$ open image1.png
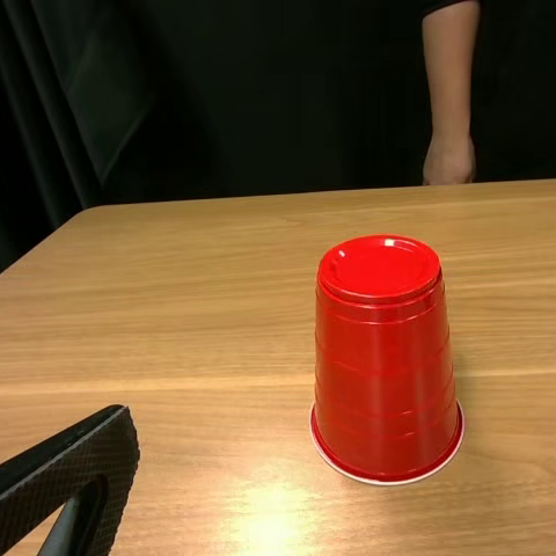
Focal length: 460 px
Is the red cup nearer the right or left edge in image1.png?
Right

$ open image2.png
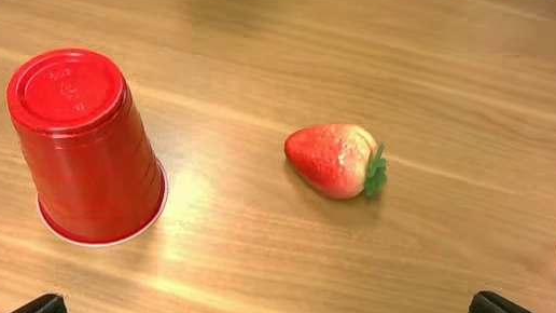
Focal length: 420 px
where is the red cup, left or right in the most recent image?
Left

